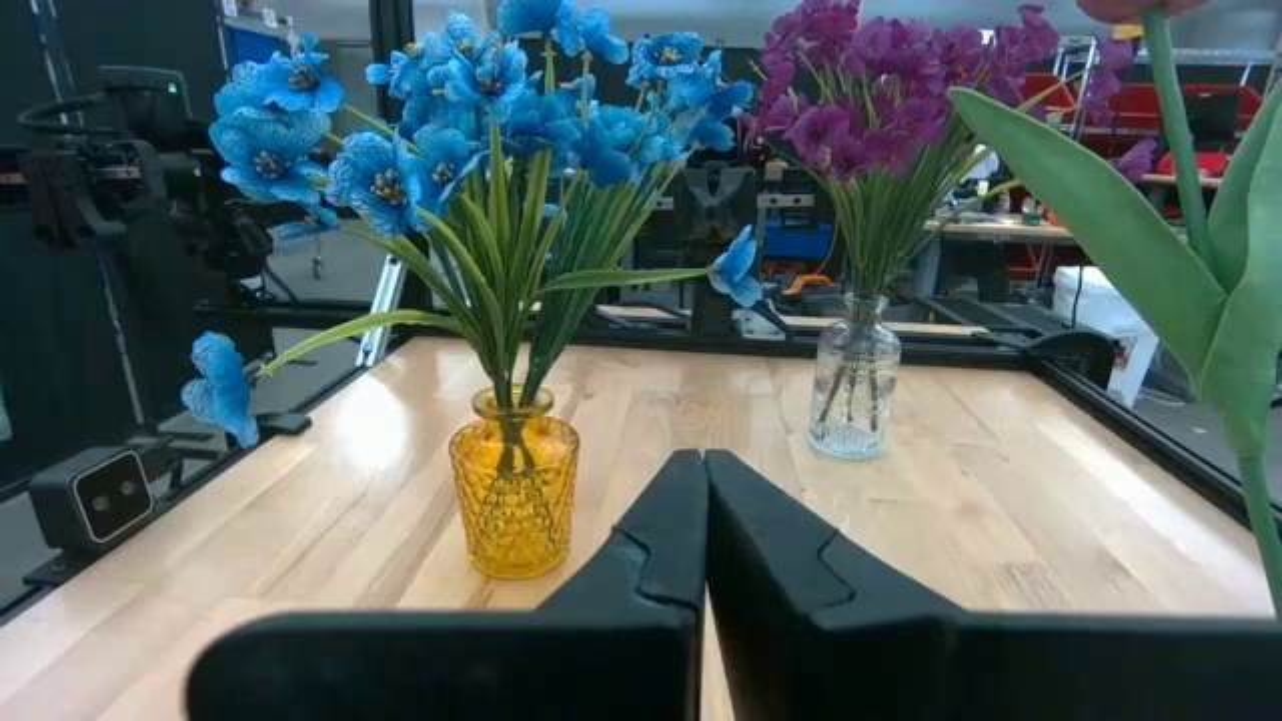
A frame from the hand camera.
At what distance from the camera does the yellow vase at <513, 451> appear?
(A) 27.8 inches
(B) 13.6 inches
B
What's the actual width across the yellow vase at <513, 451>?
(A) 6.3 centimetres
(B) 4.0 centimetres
A
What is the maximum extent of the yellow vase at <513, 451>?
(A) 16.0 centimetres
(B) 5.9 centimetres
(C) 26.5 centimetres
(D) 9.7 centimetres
D
